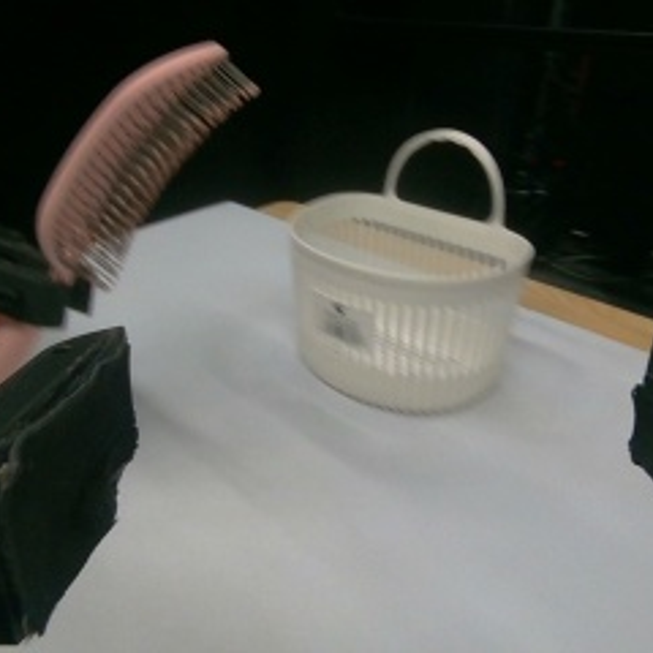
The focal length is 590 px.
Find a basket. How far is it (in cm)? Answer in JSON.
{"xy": [414, 319], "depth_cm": 34.1}
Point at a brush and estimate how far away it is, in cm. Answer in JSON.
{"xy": [134, 134], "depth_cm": 24.7}
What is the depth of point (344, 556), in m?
0.29
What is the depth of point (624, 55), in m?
1.03
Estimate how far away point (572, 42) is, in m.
1.08
